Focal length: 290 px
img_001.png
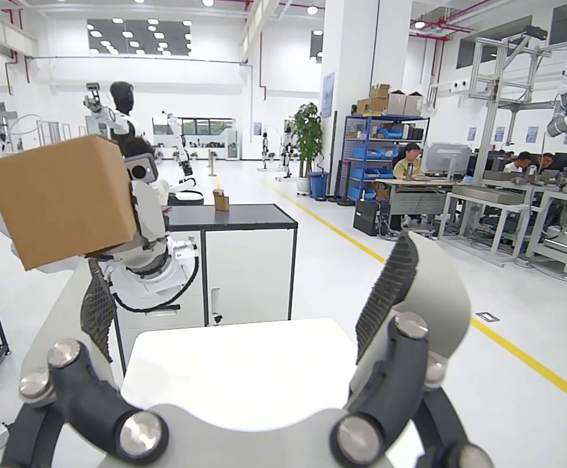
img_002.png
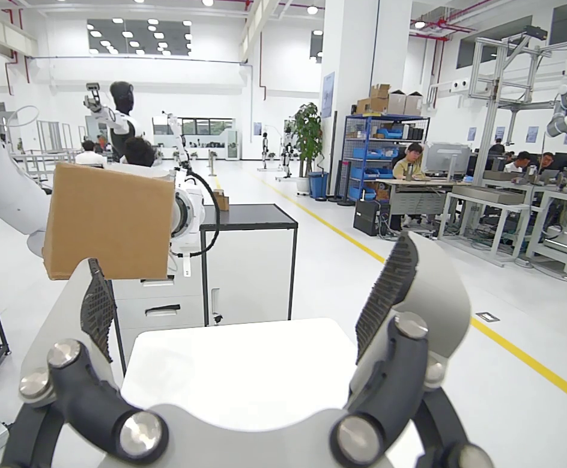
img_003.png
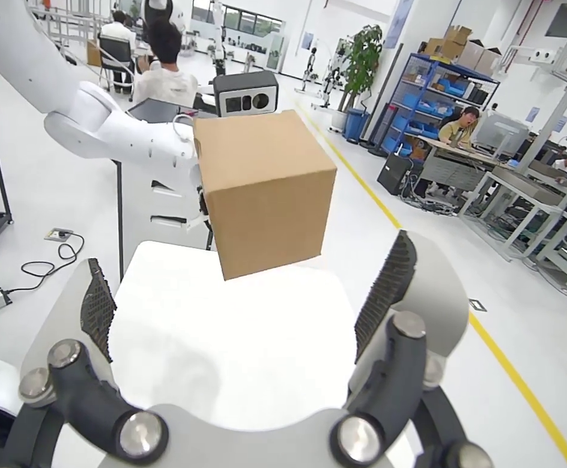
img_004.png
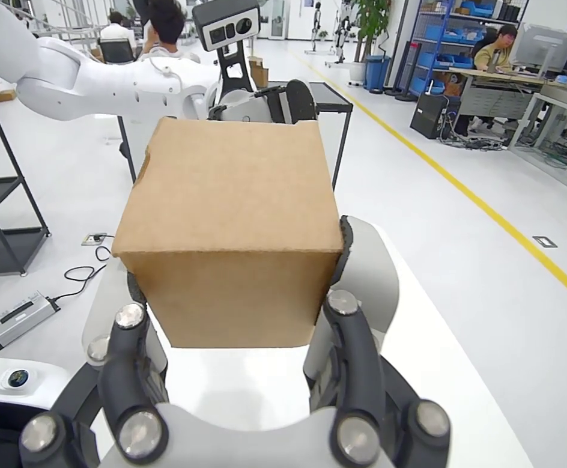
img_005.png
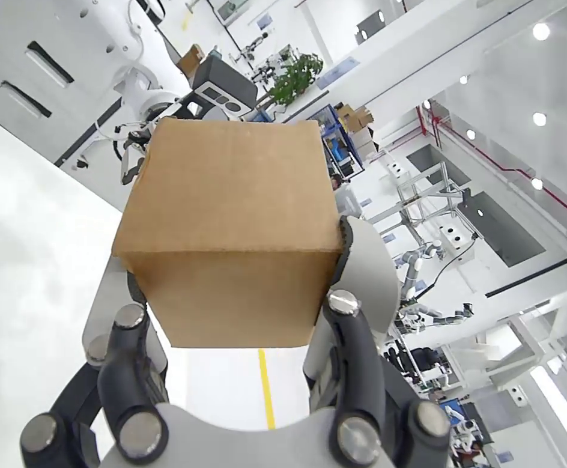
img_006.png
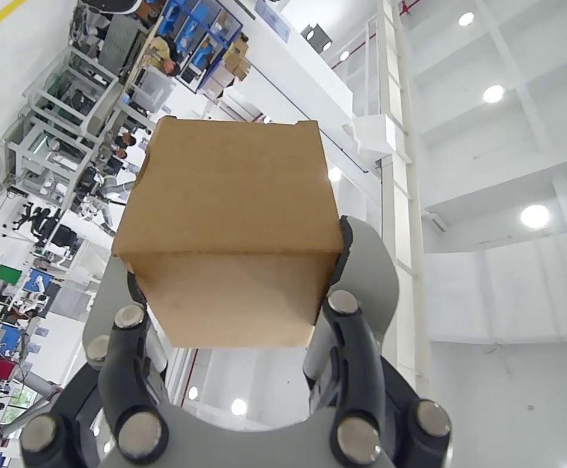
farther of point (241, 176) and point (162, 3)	point (162, 3)
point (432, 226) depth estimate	15.6 feet
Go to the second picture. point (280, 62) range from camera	20.9 feet
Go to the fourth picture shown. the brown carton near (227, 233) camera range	0.3 feet
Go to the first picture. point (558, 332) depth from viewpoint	6.7 feet
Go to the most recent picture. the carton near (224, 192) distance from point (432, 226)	17.0 feet
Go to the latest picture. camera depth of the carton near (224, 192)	0.4 feet
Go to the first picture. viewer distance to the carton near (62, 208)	0.6 feet
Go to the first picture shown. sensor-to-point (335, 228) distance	13.4 feet
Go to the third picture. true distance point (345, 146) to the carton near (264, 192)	16.7 feet
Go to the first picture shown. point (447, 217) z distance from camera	13.0 feet
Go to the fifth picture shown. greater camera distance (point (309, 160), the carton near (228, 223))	point (309, 160)
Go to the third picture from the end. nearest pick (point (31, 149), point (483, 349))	point (483, 349)
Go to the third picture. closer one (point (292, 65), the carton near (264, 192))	the carton near (264, 192)
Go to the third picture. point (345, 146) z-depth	16.3 feet
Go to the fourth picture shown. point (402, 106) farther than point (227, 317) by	14.4 feet
